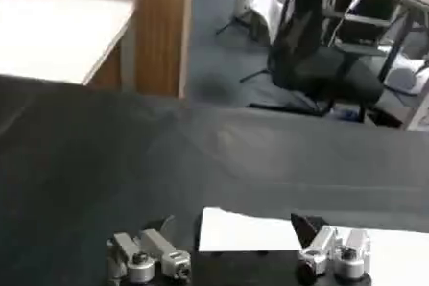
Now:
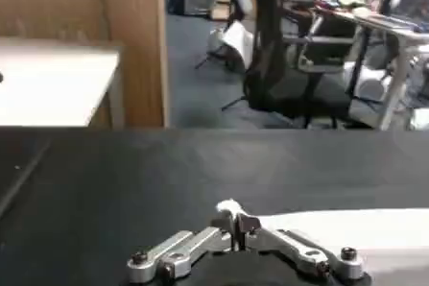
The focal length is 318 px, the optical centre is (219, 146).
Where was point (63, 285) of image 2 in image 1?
out of view
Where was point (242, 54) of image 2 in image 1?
[268, 23]
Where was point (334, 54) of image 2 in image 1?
[366, 36]
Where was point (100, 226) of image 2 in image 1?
[77, 234]
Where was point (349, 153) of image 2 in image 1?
[417, 163]
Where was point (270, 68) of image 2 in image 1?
[300, 41]
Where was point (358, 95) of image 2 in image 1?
[387, 84]
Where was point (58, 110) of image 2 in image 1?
[51, 60]
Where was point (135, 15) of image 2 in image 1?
out of view
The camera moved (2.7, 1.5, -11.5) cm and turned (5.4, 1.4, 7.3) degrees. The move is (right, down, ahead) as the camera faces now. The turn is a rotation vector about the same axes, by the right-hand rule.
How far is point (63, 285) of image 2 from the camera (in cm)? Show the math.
Match in image 1: out of view, so can't triangulate
Estimated depth ~ 28.1 cm
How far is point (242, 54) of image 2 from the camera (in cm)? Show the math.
Match in image 1: (268, 23)
Lens distortion: small
Corrected for the turn = (268, 23) rotated by (-5.4, -1.4, -7.3) degrees = (245, 52)
Shift in x = 245 - 242 = 3 px, too small to triangulate
Estimated depth ~ 331.9 cm
